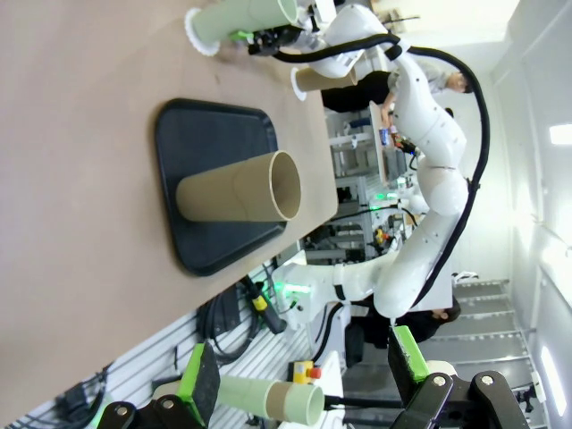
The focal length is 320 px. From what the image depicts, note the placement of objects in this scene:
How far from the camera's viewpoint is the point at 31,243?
247 millimetres

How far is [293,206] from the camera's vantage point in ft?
1.37

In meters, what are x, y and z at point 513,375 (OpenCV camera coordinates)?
(2.585, 1.772, 2.748)

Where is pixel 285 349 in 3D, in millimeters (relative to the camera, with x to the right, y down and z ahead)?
(-2, 416, 990)

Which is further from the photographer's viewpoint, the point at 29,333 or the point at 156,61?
the point at 156,61

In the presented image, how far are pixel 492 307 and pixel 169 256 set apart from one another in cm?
495.2

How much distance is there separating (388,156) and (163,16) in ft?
6.67

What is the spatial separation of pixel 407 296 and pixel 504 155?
14.735 ft

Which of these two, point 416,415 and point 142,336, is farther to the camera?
point 142,336

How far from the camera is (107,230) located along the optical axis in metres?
0.33

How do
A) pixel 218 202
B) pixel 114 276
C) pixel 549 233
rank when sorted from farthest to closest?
pixel 549 233, pixel 218 202, pixel 114 276

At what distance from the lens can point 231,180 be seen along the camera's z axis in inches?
14.96

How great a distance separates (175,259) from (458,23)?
4392 millimetres

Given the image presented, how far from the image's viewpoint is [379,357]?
4086 mm

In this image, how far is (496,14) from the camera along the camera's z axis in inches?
116.68

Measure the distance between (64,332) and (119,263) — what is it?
107 mm

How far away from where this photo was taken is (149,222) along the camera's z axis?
39.3 centimetres

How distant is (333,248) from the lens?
253.7 cm

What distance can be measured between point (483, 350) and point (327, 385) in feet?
11.02

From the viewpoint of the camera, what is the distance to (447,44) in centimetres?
319.0

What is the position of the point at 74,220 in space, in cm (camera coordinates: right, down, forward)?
(-22.5, 0.0, 29.6)

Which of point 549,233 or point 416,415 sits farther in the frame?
point 549,233

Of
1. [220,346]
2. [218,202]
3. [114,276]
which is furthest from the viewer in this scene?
[220,346]
